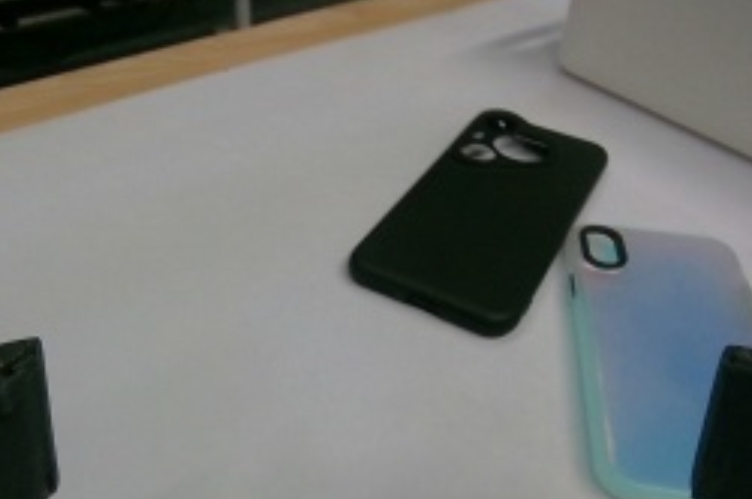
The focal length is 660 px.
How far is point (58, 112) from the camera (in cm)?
41.7
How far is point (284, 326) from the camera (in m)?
0.27
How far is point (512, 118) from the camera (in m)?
0.36
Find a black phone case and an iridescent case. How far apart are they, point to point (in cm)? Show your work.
Black phone case: at (455, 254), depth ≈ 28.6 cm
Iridescent case: at (666, 308), depth ≈ 27.6 cm
Offset across the image ≈ 9.1 cm
Depth offset = 28.6 - 27.6 = 1.0 cm
Total distance = sqrt(offset across the image^2 + depth offset^2) = sqrt(9.1^2 + 1.0^2) = 9.2 cm
